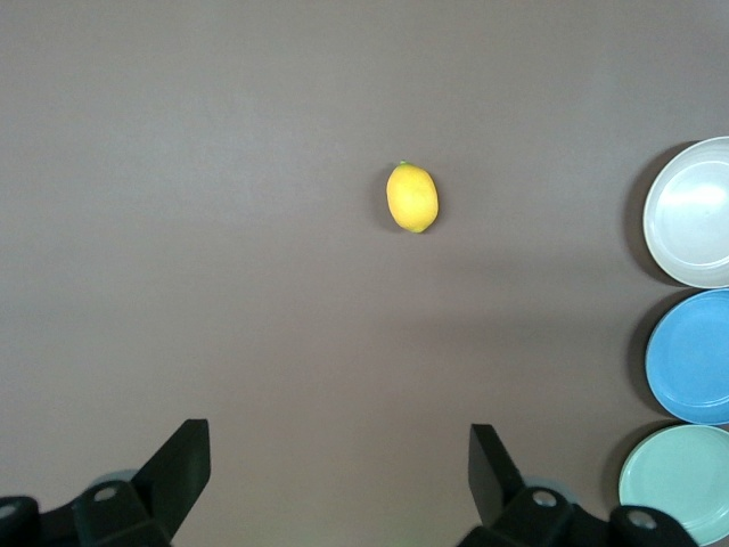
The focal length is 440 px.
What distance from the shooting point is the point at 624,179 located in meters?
0.597

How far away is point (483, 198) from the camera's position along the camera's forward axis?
23.76 inches

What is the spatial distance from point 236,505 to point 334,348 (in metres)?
0.298

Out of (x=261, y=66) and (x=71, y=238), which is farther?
(x=71, y=238)

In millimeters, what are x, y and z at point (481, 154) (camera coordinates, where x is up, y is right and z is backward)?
(167, 153, -595)

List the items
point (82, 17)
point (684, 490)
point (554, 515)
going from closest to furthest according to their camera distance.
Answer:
point (554, 515) < point (82, 17) < point (684, 490)

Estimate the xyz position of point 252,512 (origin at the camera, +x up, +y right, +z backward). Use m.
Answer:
(-0.363, -0.180, -0.680)

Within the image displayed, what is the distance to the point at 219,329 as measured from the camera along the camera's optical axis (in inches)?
25.05

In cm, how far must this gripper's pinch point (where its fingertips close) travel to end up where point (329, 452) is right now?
54.0

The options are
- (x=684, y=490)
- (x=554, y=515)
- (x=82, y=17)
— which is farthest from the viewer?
(x=684, y=490)

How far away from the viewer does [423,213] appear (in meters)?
0.554

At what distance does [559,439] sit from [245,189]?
58.3cm

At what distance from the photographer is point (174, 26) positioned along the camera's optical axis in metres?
0.574

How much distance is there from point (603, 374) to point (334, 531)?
47.2cm

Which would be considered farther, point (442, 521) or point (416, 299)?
point (442, 521)

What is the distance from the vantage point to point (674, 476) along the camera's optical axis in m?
0.646

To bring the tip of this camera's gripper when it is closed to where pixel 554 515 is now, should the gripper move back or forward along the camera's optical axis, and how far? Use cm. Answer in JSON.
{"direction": "back", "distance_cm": 6.6}

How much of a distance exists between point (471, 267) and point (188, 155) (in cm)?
41.8

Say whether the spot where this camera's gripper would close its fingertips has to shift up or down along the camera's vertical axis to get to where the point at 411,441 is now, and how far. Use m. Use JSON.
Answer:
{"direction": "down", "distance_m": 0.182}

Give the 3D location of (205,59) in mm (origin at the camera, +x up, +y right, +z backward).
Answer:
(289, -215, -580)

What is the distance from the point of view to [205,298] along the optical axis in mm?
629

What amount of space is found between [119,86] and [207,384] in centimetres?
43.0

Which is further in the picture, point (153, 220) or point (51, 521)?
point (153, 220)

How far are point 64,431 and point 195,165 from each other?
0.451 metres

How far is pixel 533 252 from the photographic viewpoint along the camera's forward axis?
61.4cm

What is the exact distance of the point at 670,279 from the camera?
0.617m

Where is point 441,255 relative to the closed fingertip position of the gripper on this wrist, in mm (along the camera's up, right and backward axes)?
(94, 112, -452)
